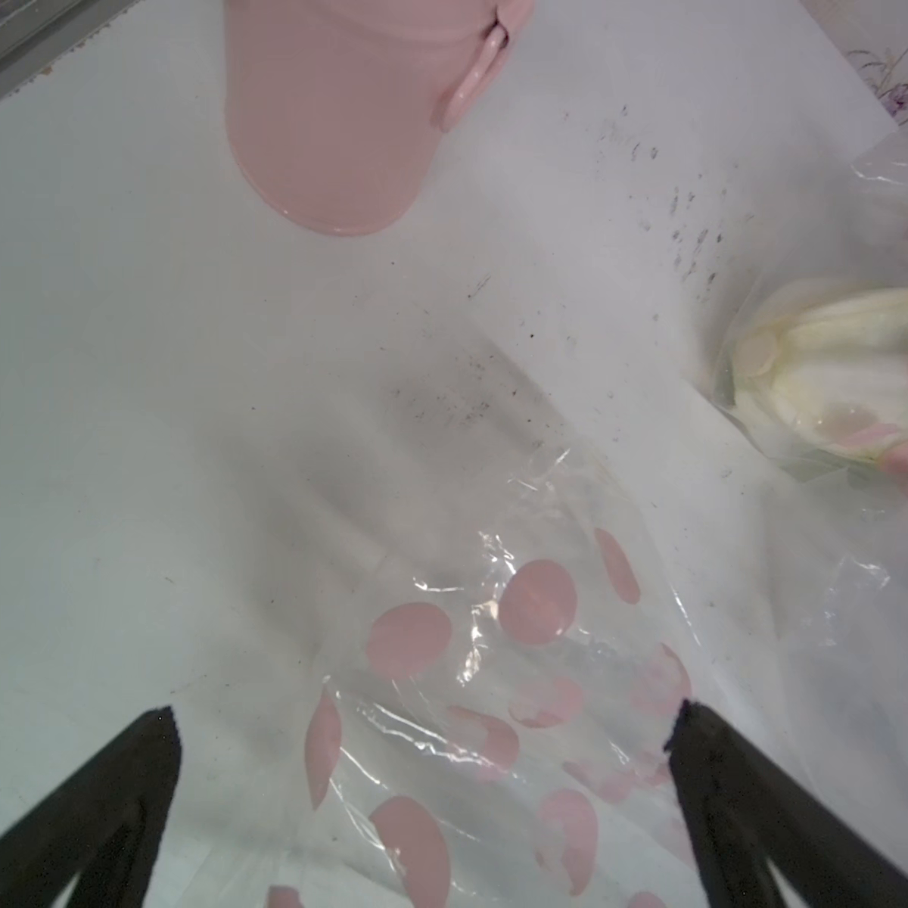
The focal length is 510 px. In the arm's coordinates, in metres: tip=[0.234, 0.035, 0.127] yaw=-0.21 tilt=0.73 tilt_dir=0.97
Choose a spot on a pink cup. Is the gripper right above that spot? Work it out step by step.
Pink cup: pixel (353, 80)
Going straight down, the gripper lands at: (335, 640)
Error right in the picture ≈ -0.012 m, after correcting for the viewing angle (in raw pixels, the point is right of the landing spot)
Error up in the picture ≈ 0.161 m
Picture right, in the arm's axes = (cos(yaw), sin(yaw)) = (cos(-0.21), sin(-0.21)) = (0.978, -0.208)
Picture up, in the arm's axes = (-sin(yaw), cos(yaw)) = (0.208, 0.978)
Move = error right × picture right + error up × picture up = -0.012 × (0.978, -0.208) + 0.161 × (0.208, 0.978) = (0.022, 0.160) m
Target = tip + move = (0.234, 0.035) + (0.022, 0.160) = (0.256, 0.195) m
Distance to move = √(0.022² + 0.160²) = 0.162 m
Lined up (within 0.02 m)? 0.162 ≥ 0.02, so no
